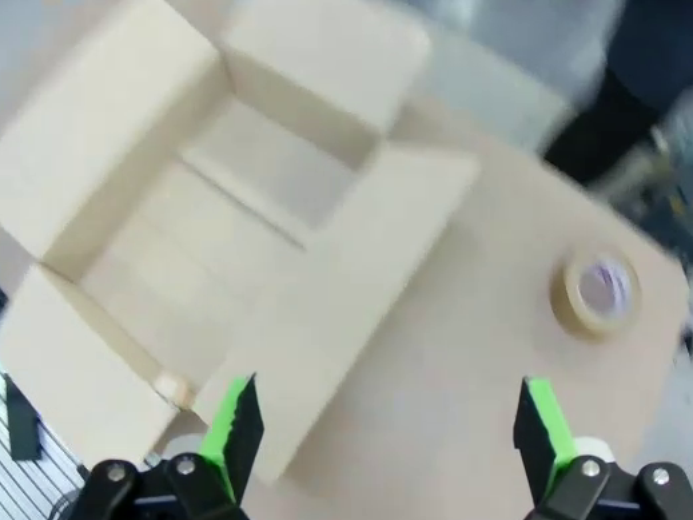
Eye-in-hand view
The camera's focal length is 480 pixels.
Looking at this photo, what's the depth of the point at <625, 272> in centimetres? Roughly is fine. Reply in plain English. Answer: It's roughly 53 centimetres from the lens.
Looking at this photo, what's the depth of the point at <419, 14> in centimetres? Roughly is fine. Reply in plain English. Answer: It's roughly 187 centimetres from the lens.
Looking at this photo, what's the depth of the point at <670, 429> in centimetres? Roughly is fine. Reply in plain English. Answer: It's roughly 133 centimetres from the lens.
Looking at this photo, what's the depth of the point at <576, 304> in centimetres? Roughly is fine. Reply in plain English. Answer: It's roughly 52 centimetres from the lens.
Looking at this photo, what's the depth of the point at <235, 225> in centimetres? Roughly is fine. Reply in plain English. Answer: It's roughly 59 centimetres from the lens.
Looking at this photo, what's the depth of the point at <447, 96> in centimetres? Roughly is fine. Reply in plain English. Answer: It's roughly 172 centimetres from the lens.
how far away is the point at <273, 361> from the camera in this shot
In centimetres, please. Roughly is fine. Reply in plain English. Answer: About 42 centimetres.
